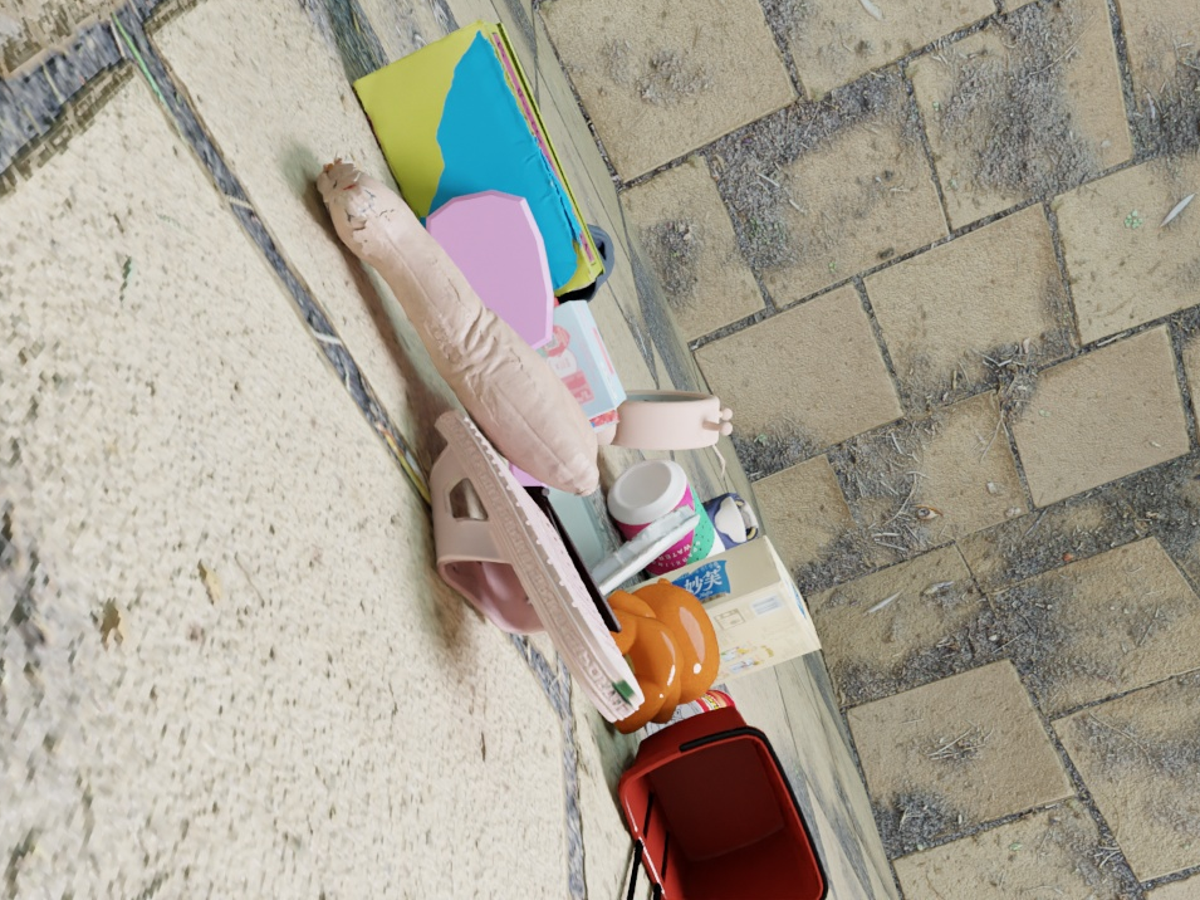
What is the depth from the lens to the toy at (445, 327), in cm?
76.3
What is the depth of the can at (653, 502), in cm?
124.9
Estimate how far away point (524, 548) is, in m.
0.644
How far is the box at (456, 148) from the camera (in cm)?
93.2
